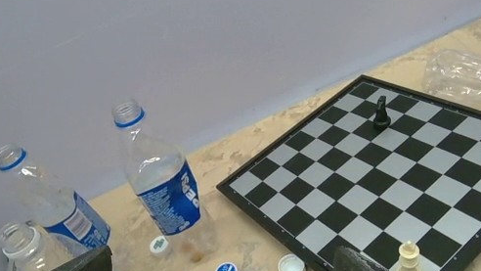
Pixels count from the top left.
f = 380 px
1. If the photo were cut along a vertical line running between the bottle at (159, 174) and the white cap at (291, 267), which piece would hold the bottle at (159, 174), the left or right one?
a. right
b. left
b. left
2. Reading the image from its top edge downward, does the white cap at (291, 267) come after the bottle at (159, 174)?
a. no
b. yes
b. yes
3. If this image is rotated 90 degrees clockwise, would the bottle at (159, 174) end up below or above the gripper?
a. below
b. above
b. above
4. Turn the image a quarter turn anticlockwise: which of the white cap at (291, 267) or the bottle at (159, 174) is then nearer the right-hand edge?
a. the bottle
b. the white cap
b. the white cap
